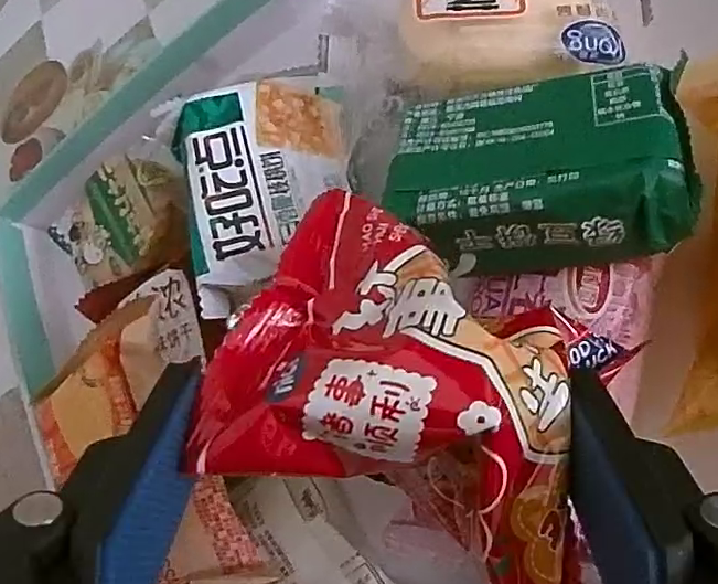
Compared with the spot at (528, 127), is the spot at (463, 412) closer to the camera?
Yes

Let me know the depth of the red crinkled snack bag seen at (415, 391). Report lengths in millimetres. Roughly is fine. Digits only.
97

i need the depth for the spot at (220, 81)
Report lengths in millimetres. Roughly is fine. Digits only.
255

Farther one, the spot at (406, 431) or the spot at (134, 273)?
spot at (134, 273)

